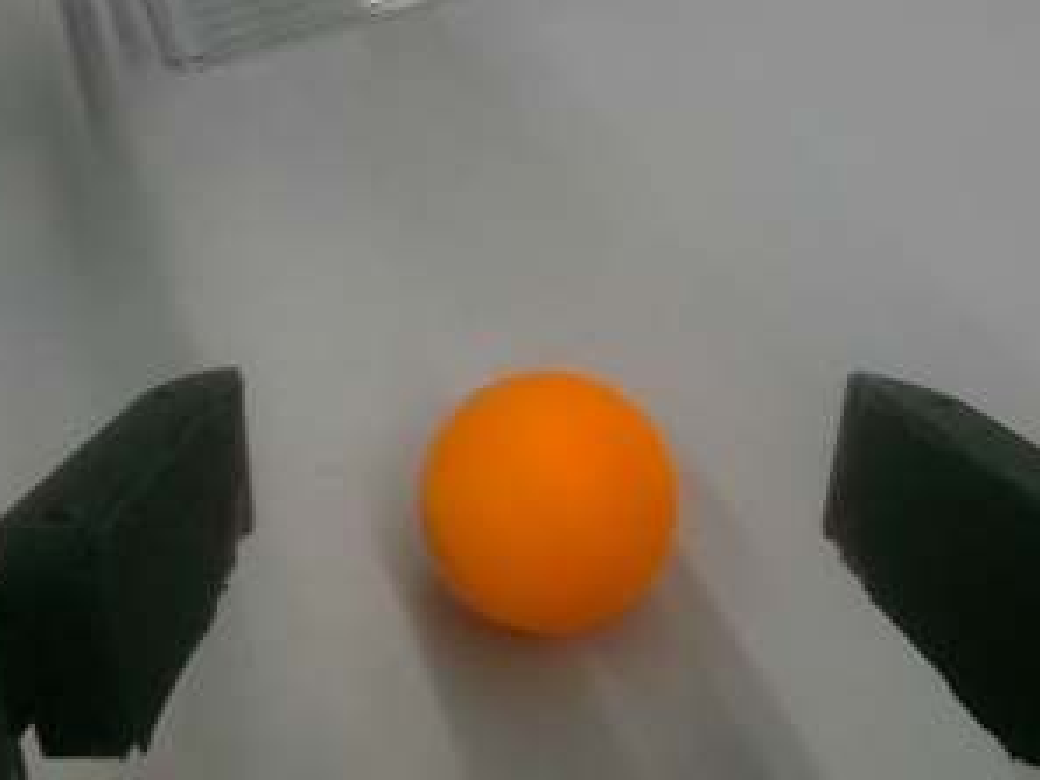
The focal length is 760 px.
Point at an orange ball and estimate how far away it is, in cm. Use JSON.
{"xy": [551, 501], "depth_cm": 10.6}
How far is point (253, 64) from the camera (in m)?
0.226
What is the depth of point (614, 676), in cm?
12.7
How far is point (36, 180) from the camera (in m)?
0.201
